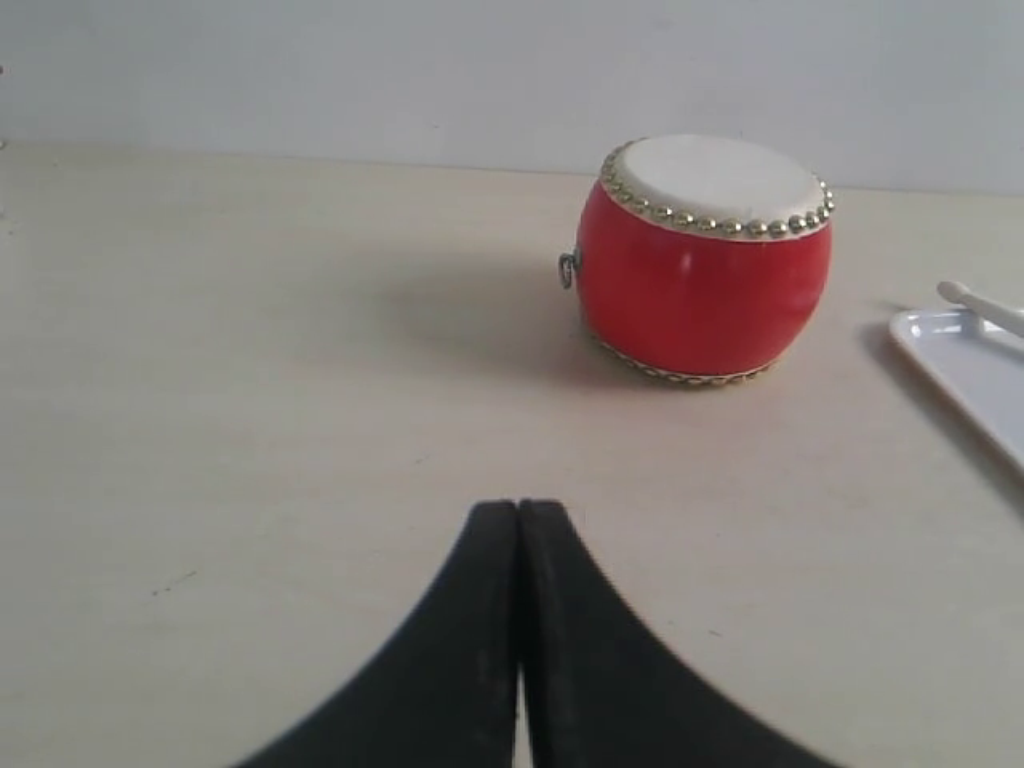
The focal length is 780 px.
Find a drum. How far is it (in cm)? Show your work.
Location: (704, 264)
Endpoints: (585, 205), (814, 308)
Span in the image = √((814 - 585)² + (308 - 205)²) = 251 px
Actual span ≈ 13.4 cm
Depth = focal length × actual span / span in the image = 780 × 13.4 / 251 = 41.6 cm
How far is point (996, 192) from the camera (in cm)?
70.1
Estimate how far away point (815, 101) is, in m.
0.65
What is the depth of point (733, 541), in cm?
34.9
